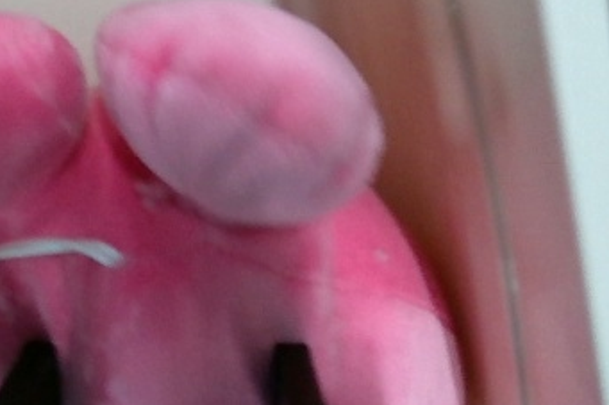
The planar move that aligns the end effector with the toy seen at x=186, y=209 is 0.4 centimetres to the right and 4.3 centimetres up.
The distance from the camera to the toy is 15.3 centimetres.
